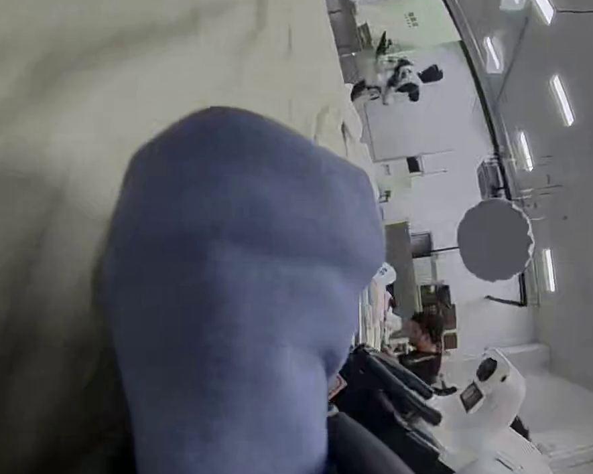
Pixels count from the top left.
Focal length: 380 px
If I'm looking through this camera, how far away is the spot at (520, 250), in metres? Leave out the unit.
3.448
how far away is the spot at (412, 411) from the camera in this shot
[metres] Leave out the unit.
0.196
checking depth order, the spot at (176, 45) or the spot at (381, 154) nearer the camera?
spot at (176, 45)
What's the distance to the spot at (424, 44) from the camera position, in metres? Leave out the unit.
4.639
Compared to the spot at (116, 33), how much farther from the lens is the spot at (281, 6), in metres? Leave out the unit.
0.257
